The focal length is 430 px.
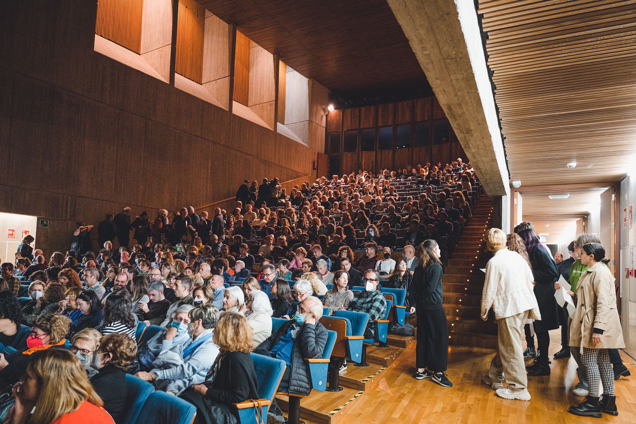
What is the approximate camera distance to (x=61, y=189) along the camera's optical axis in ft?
32.3

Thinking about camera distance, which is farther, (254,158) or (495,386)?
(254,158)

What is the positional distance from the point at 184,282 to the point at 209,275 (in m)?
1.37

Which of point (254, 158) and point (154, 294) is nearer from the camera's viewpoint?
point (154, 294)

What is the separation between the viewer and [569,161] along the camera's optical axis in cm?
597

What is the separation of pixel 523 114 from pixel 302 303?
116 inches

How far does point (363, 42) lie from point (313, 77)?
142 inches

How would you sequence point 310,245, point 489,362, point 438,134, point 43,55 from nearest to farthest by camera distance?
1. point 489,362
2. point 310,245
3. point 43,55
4. point 438,134

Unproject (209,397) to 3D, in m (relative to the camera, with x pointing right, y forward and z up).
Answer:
(-0.59, 2.33, -1.00)

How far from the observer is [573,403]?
137 inches

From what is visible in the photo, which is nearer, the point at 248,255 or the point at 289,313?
the point at 289,313

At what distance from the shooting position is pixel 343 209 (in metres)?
10.7

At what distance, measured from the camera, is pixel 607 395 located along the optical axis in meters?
3.24

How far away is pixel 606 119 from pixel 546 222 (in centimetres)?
992

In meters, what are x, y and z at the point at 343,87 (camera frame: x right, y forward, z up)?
(1.17, 19.61, 5.62)

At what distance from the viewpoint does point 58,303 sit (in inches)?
167

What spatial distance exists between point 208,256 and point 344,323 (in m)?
4.91

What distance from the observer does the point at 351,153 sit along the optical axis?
19641mm

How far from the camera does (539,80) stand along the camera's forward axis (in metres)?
3.59

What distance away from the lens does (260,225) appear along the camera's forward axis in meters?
10.5

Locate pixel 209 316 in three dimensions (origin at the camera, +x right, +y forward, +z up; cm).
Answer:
(-73, 291, -70)

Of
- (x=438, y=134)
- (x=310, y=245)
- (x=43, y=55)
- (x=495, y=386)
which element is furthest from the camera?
(x=438, y=134)

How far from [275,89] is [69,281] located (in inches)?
501
